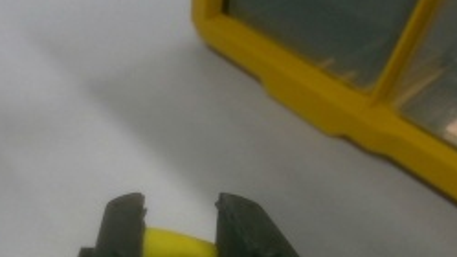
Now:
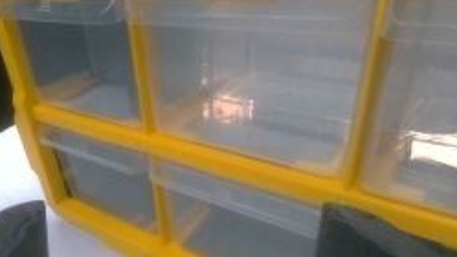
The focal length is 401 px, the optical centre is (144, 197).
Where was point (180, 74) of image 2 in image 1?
out of view
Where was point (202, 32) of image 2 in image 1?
out of view
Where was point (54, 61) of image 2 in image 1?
out of view
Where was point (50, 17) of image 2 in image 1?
out of view
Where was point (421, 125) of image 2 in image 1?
out of view
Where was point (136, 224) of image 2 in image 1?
[328, 69]
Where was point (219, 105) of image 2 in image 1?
out of view
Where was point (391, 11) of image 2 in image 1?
out of view
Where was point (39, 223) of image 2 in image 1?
on the gripper
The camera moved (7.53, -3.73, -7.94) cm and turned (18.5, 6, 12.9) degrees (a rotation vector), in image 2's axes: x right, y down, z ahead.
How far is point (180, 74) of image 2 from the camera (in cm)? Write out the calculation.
In image 1: out of view, so can't triangulate
Depth by eye ≈ 22.1 cm
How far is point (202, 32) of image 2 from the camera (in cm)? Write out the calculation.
In image 1: out of view, so can't triangulate
Depth by eye ≈ 20.0 cm
